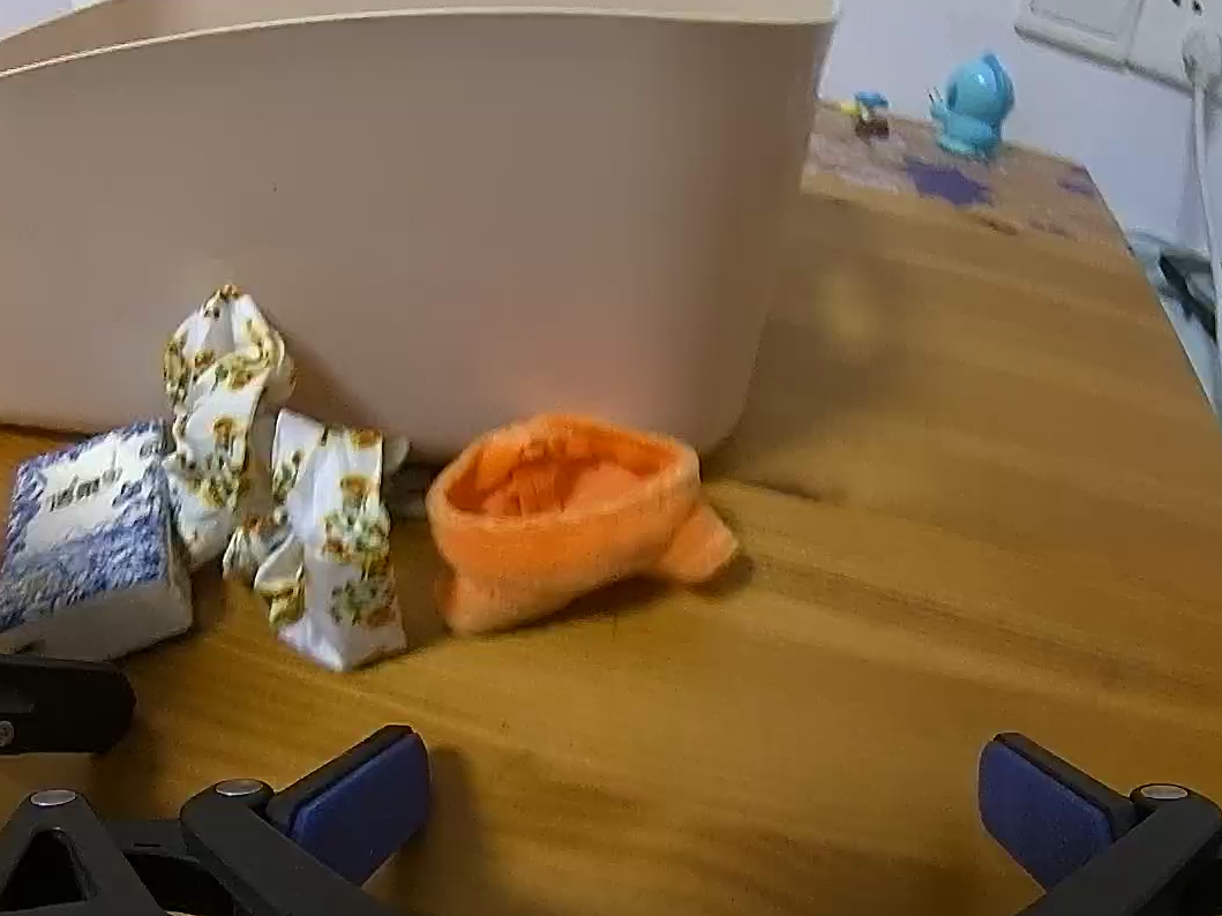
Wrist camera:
If the blue toy gets towed away from the middle of the image, which side goes first, right or left? Answer in JSON.
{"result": "right"}

A mislabeled point sits on the flowered cloth scrunchie although it was supposed to mark the blue-and-white tissue pack. Is the mistake an offset to the left or right? Answer in JSON.
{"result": "right"}

Is it true that the blue toy is anywhere but the right half of the image? Answer in JSON.
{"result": "no"}

In a horizontally flipped copy of this photo, which side would the orange knitted sock at (571, 509) be on compared with the blue-and-white tissue pack, left or right? Answer in JSON.
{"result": "left"}

When the wrist drifts right in the image from above the flowered cloth scrunchie, is it going away from or toward the orange knitted sock at (571, 509)? Answer in JSON.
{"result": "toward"}

If the blue toy gets picked up only if it is not farther from the camera than the flowered cloth scrunchie, does the blue toy get picked up? Answer in JSON.
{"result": "no"}

